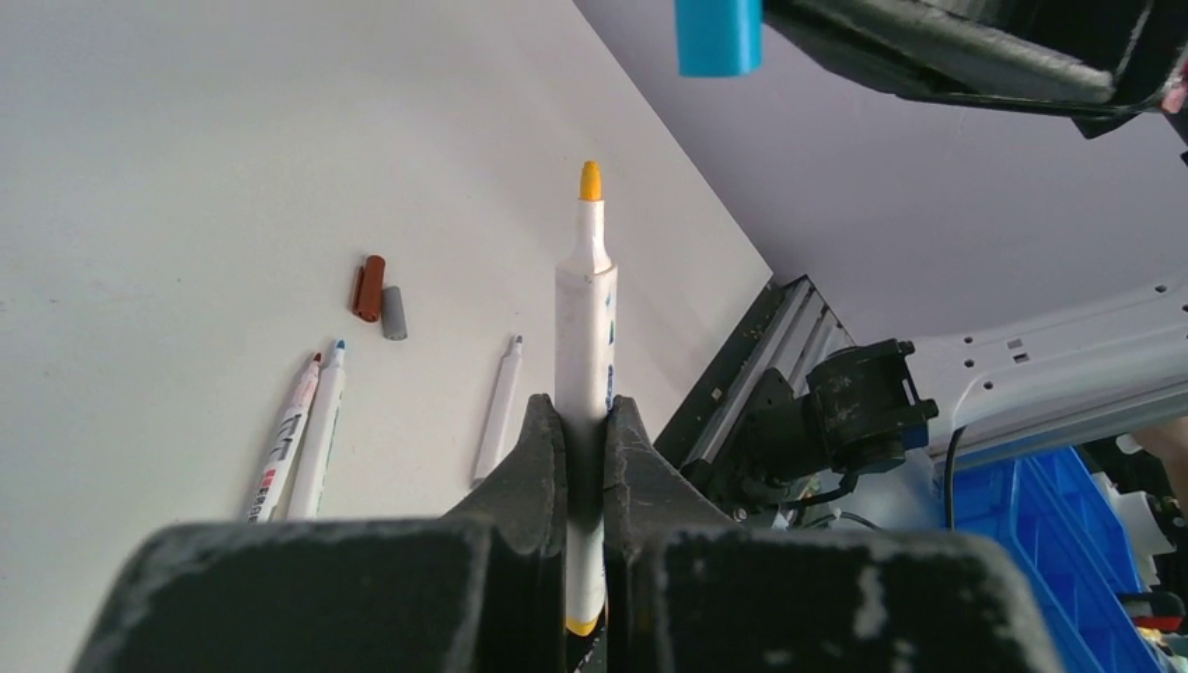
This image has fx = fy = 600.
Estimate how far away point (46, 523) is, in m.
0.22
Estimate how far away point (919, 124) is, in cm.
62.5
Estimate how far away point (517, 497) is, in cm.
8.5
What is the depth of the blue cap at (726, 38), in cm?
8.7
